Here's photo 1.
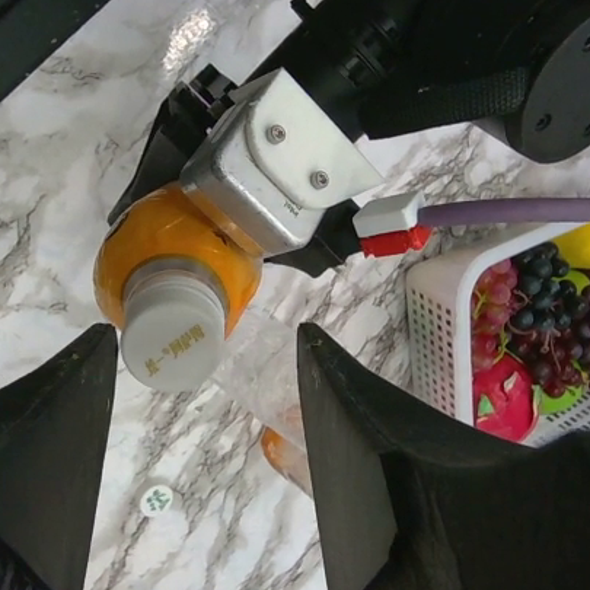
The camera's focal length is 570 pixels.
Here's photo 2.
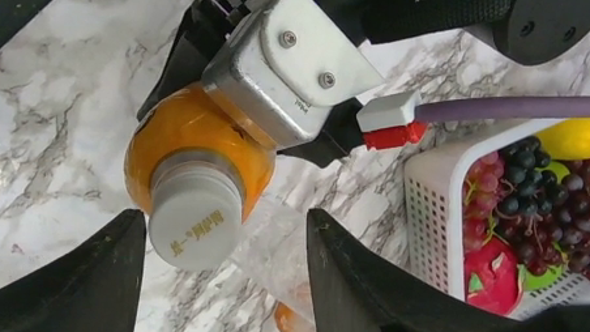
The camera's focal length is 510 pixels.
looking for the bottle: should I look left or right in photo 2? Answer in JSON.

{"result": "left"}

